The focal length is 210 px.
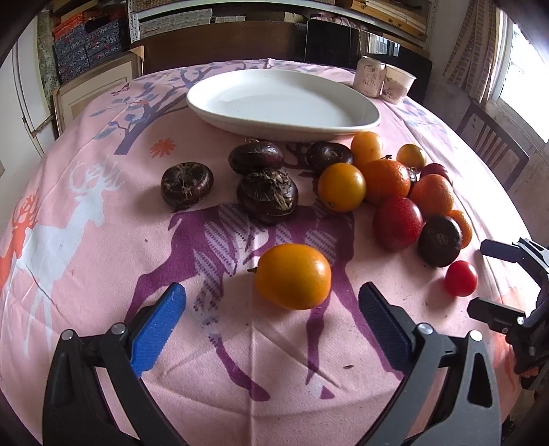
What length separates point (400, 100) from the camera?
0.342 meters

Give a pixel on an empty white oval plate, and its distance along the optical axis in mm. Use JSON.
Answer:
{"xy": [284, 103], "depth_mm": 270}

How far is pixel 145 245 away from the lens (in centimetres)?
13.2

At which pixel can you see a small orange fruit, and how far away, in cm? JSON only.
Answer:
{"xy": [293, 276], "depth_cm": 9.9}

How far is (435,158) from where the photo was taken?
238 millimetres

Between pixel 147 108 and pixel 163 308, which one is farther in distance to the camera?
pixel 147 108

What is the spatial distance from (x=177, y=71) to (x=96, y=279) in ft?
1.739

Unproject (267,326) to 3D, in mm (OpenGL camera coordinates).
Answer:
(-2, -56, -109)

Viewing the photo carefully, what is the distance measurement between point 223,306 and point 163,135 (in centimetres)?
21.1

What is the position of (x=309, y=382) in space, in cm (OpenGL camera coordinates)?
(2.0, -8.4, -8.9)

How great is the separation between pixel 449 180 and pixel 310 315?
0.196m

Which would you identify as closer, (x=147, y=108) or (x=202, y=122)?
(x=202, y=122)

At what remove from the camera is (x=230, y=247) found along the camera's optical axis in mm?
137

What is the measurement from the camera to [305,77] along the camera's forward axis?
308mm

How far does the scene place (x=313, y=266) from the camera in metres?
0.102

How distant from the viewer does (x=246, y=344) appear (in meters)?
0.101

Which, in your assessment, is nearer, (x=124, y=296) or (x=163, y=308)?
(x=163, y=308)

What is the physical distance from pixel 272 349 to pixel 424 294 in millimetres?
116

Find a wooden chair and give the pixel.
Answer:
[490,147]

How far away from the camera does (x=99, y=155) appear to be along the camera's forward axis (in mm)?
189
